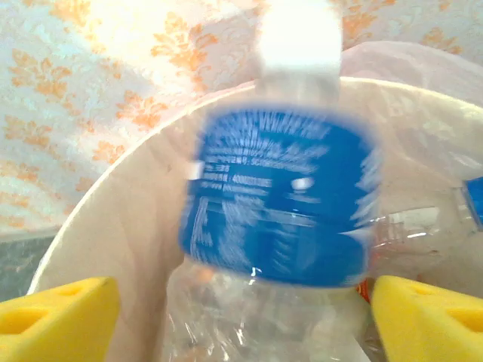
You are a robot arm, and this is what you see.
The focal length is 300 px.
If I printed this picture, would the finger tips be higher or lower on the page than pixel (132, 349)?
higher
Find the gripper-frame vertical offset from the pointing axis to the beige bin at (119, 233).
4.0 cm down
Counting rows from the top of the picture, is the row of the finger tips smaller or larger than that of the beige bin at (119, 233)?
larger
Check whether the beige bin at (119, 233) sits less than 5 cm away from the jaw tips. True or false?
false
